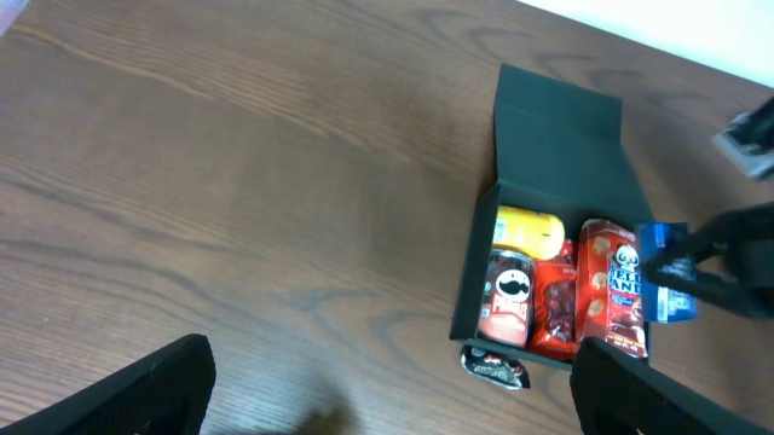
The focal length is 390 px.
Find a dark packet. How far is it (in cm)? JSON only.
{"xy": [490, 366], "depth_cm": 44.6}
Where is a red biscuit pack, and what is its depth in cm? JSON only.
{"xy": [608, 303], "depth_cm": 41.6}
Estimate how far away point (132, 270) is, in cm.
45.5
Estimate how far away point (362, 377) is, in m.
0.449
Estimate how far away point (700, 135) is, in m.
0.611
